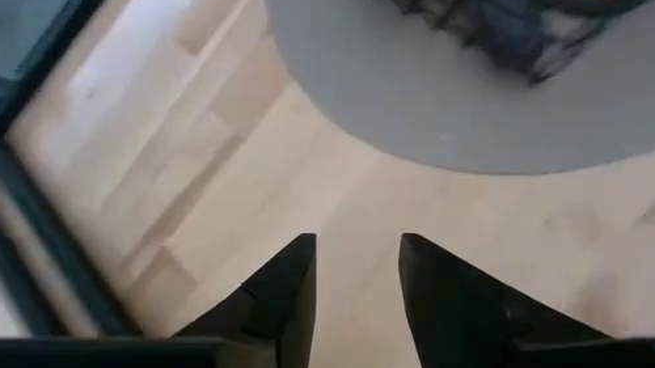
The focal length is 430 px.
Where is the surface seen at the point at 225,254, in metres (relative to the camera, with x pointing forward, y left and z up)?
(0.326, 0.079, -0.055)

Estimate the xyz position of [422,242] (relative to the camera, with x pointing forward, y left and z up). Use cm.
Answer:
(9.9, -2.2, -1.4)

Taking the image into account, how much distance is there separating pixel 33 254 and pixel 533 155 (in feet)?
1.452

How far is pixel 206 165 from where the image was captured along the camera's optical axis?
349 millimetres

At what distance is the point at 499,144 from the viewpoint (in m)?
0.270

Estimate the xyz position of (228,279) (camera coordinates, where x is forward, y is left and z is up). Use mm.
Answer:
(321, 76, -73)

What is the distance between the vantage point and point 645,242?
23.9 centimetres

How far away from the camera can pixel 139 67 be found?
0.395 metres

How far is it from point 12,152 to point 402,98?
0.416m

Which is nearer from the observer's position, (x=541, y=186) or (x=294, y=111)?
(x=541, y=186)

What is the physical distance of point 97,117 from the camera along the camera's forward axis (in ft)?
1.322

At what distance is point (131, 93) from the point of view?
39.3 centimetres

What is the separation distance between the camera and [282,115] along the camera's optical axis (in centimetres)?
33.2

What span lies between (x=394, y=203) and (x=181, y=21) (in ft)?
0.864

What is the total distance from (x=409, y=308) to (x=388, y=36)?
0.255 m

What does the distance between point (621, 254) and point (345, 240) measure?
0.162 meters

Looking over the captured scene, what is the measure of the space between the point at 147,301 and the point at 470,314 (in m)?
0.333

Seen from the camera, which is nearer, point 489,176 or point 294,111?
point 489,176

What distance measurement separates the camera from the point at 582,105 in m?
0.260

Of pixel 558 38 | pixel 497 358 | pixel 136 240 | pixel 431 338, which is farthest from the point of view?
pixel 136 240

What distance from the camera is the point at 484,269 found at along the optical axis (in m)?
0.263

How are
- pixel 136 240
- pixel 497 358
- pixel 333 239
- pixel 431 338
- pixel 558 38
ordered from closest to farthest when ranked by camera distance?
pixel 497 358 → pixel 431 338 → pixel 558 38 → pixel 333 239 → pixel 136 240

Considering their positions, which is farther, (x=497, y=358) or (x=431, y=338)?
(x=431, y=338)
